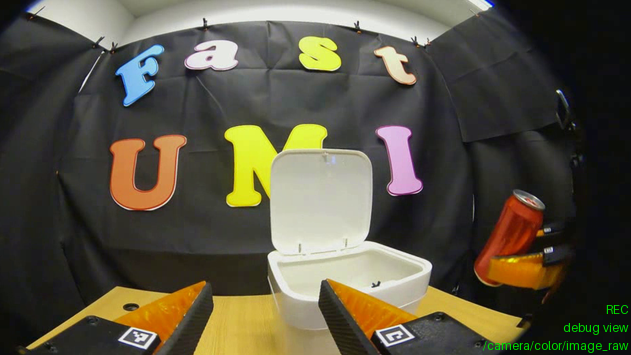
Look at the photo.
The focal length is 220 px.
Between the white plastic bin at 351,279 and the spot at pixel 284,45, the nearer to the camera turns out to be the white plastic bin at 351,279.
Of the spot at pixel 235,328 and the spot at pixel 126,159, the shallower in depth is the spot at pixel 235,328.
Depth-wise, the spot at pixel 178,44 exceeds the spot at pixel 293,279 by twelve inches.
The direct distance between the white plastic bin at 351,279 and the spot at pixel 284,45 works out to thirty-seven inches.
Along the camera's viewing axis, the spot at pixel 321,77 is thirty inches out.
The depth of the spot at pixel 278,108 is twenty-eight inches.
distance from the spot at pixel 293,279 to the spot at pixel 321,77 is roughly thirty-one inches
